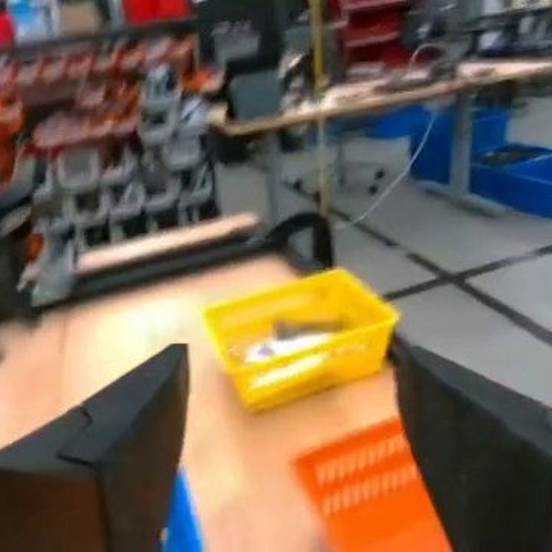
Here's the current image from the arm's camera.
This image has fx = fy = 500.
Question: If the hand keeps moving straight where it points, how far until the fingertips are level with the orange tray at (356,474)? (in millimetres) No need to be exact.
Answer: 151 mm

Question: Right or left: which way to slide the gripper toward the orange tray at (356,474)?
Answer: right

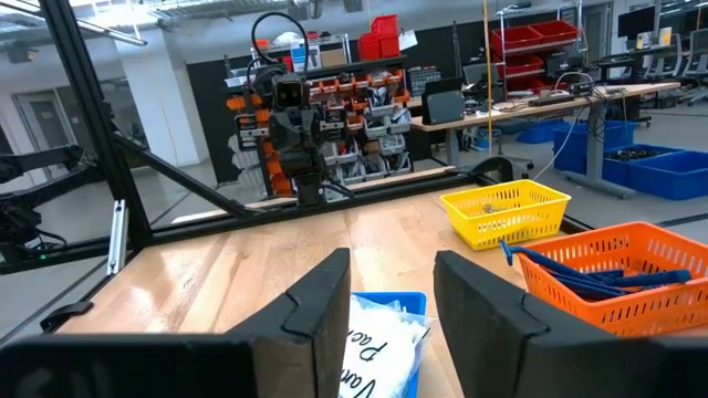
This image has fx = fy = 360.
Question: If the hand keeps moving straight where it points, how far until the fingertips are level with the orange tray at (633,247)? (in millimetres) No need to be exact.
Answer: 247 mm

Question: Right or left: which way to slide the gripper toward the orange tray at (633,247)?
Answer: right

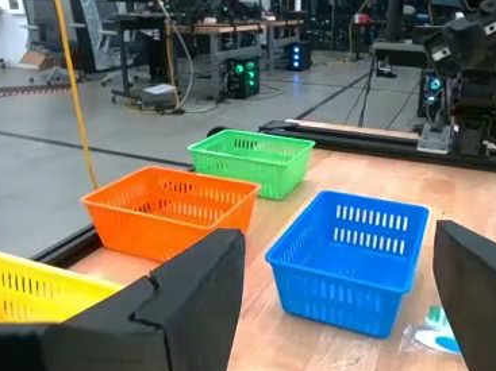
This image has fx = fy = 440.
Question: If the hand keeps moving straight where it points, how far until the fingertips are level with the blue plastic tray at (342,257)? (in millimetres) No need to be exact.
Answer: 289 mm

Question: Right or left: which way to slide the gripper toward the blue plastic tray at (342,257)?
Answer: right

